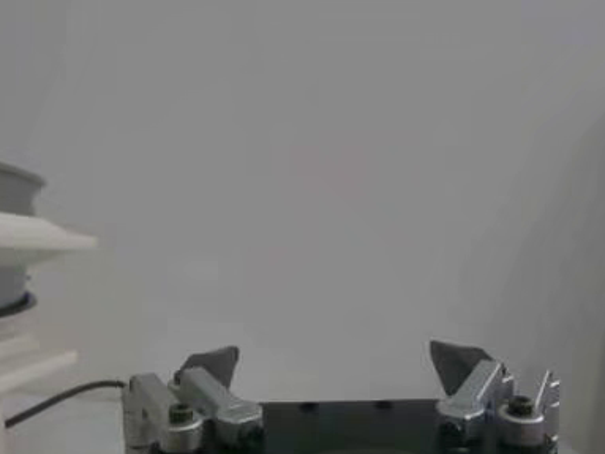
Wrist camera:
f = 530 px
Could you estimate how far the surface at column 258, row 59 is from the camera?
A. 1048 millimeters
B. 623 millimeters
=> B. 623 millimeters
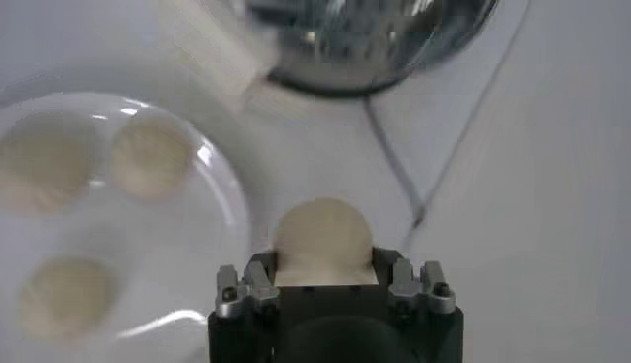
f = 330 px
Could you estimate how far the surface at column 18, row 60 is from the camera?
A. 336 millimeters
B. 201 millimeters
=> A. 336 millimeters
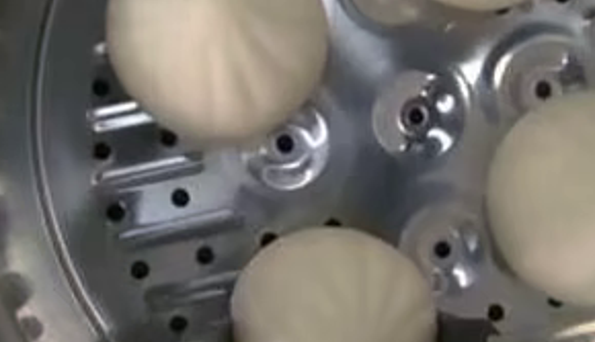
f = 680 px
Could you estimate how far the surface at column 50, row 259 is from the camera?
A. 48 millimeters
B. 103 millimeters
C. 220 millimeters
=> C. 220 millimeters
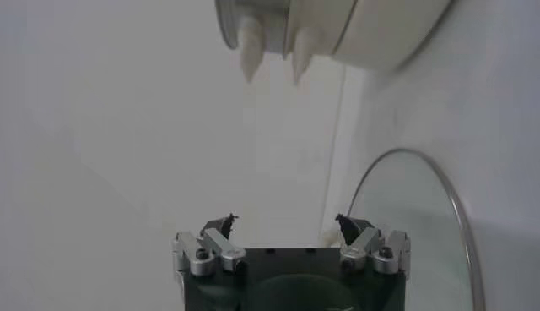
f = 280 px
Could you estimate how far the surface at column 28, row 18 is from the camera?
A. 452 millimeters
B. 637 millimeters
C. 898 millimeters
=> B. 637 millimeters
